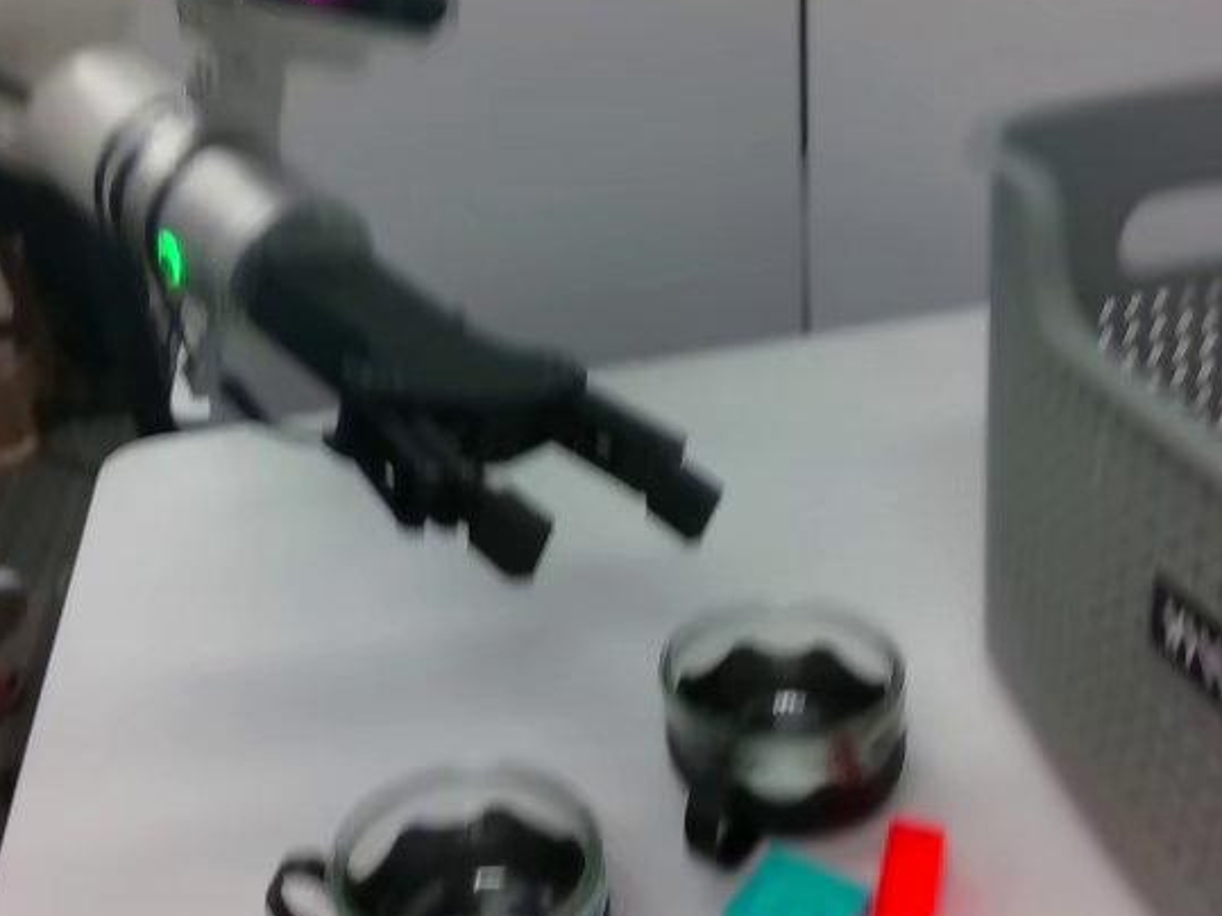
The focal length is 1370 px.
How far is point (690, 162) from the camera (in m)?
0.800
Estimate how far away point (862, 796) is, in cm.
41.0
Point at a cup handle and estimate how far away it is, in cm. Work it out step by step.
Position in the image: (722, 835)
Endpoints: (723, 783), (723, 867)
Size in pixels = 867 − 783 = 84 px
True size ≈ 2.3 cm
Depth = focal length × true size ÷ size in pixels = 1370 × 2.3 ÷ 84 = 37.5 cm
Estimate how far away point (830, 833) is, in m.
0.417
